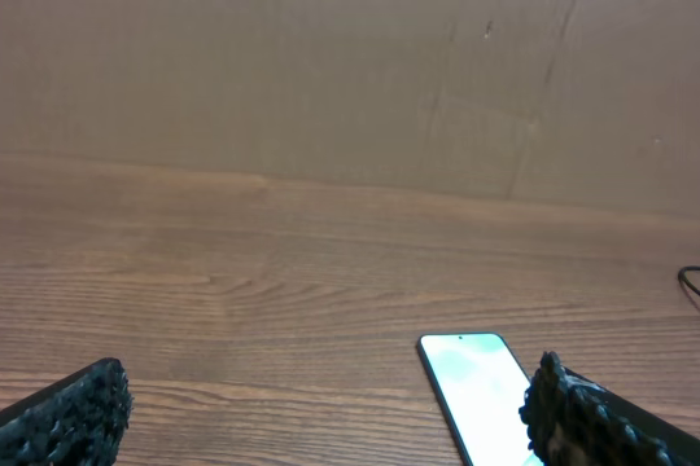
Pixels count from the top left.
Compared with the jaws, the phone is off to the right.
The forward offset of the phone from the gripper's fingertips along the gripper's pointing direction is 16.2 cm.
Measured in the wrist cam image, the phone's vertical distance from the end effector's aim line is 16.5 cm down.
